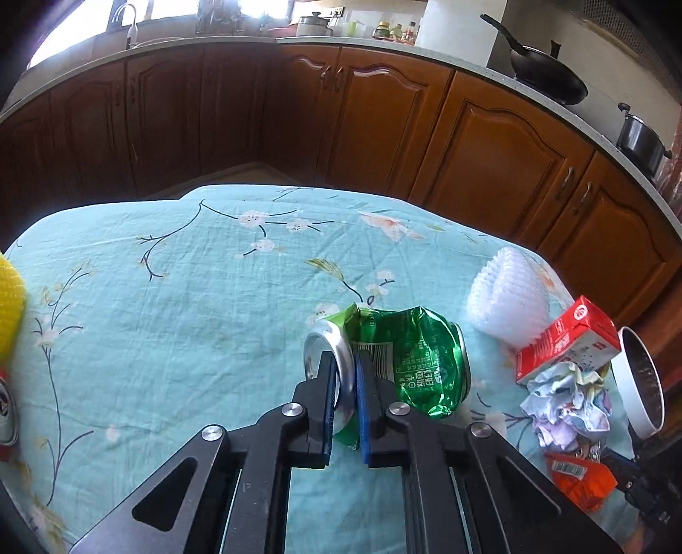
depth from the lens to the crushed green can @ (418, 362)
13 centimeters
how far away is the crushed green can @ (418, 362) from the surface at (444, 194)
77 centimeters
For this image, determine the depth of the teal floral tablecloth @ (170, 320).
14 centimeters
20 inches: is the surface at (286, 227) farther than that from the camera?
no
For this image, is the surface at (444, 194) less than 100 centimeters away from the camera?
yes
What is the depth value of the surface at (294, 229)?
23 centimeters
